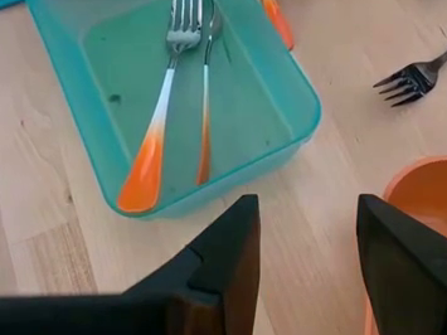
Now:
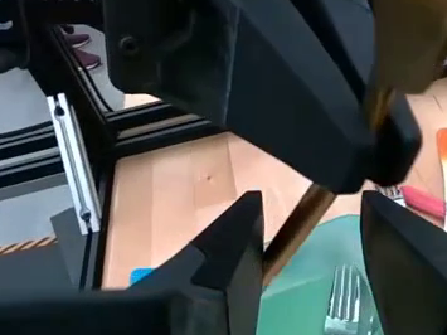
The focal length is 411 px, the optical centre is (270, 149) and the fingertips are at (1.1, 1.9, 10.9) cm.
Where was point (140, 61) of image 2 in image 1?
out of view
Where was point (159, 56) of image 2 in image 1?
out of view
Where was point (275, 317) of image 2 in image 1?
[113, 38]
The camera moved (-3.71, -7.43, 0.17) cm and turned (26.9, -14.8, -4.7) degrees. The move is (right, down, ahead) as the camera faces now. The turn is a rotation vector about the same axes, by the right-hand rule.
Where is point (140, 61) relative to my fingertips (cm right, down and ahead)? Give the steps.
In image 1: out of view, so can't triangulate
Estimated depth ≈ 10.8 cm
Right of the camera = (x - centre x) * depth / focal length = (140 - 270) * 10.8 / 411 = -3.4 cm
Down from the camera = (y - centre y) * depth / focal length = (61 - 149) * 10.8 / 411 = -2.3 cm
Offset = (right, down, depth) - fingertips = (-3.4, -2.3, 10.8) - (1.1, 1.9, 10.9) = (-4.5, -4.2, -0.1) cm
Between the fingers? no
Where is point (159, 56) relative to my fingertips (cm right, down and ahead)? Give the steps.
In image 1: out of view, so can't triangulate
Estimated depth ≈ 10.9 cm
Right of the camera = (x - centre x) * depth / focal length = (159 - 270) * 10.9 / 411 = -2.9 cm
Down from the camera = (y - centre y) * depth / focal length = (56 - 149) * 10.9 / 411 = -2.5 cm
Offset = (right, down, depth) - fingertips = (-2.9, -2.5, 10.9) - (1.1, 1.9, 10.9) = (-4.0, -4.4, 0.0) cm
Between the fingers? no
